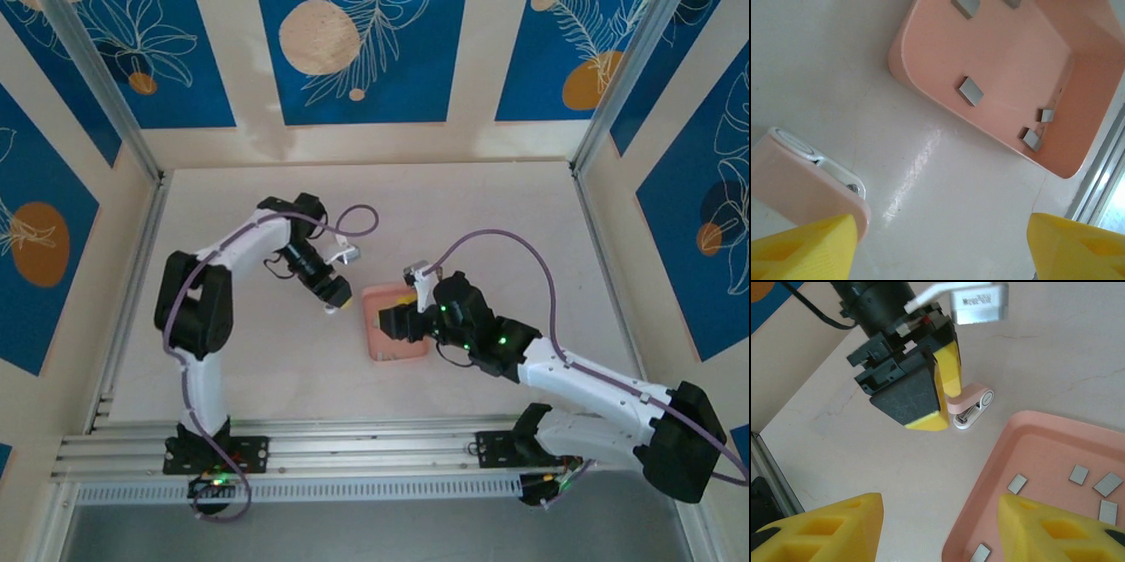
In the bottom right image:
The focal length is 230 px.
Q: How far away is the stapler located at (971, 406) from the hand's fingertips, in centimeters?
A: My estimate: 22 centimeters.
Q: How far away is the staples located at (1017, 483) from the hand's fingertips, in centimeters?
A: My estimate: 18 centimeters.
